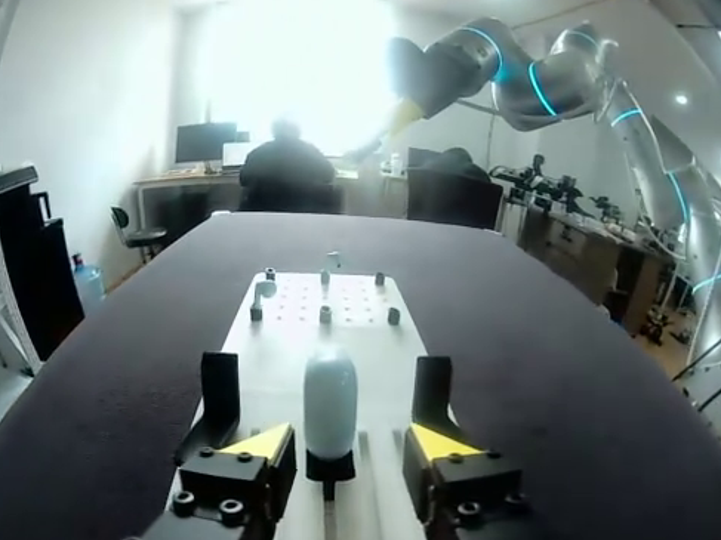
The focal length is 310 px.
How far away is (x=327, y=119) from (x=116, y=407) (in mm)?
2714

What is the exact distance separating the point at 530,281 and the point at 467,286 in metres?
0.14

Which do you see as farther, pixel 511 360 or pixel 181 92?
pixel 181 92

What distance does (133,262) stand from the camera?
6.617 ft

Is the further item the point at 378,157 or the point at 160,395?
the point at 378,157

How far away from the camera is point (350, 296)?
0.31 m

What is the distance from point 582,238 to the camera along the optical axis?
138.7 cm

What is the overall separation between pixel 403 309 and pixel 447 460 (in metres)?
0.23

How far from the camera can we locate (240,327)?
0.24 m

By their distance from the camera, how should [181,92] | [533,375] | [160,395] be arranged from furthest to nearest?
[181,92] → [533,375] → [160,395]

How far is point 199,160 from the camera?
7.193ft

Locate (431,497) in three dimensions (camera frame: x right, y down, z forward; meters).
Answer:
(0.020, 0.060, 0.066)

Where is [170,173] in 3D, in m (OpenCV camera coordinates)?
(-1.438, -0.792, 2.010)

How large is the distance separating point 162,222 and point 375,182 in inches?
71.47

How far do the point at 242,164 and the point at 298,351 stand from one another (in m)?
2.25

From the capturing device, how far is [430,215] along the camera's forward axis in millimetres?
1361

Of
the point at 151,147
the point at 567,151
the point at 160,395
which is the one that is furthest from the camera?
the point at 567,151

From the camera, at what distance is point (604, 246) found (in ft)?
4.29

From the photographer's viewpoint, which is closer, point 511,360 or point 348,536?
point 348,536

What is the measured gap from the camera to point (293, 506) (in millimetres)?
108

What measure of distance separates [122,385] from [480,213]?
1.35 metres

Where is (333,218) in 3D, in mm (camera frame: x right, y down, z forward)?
(-57, -114, 676)

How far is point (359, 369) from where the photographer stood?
0.21m
